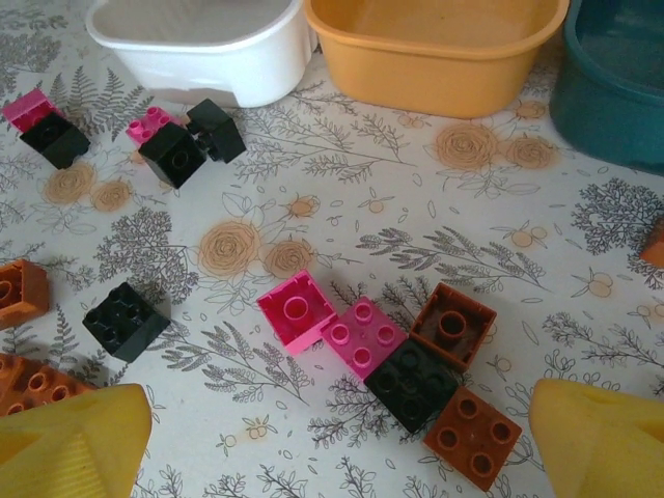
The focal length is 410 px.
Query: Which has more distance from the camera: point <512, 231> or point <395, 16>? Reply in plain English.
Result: Point <395, 16>.
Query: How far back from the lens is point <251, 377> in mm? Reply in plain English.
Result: It's roughly 219 millimeters from the lens.
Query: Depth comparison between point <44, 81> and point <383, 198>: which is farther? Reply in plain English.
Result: Point <44, 81> is more distant.
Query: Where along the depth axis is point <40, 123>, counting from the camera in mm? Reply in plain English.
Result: 301 millimeters, roughly.
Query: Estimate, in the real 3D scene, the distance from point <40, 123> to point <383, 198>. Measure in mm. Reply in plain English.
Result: They're about 263 millimeters apart.
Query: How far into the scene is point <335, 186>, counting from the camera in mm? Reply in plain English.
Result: Depth: 273 millimeters.
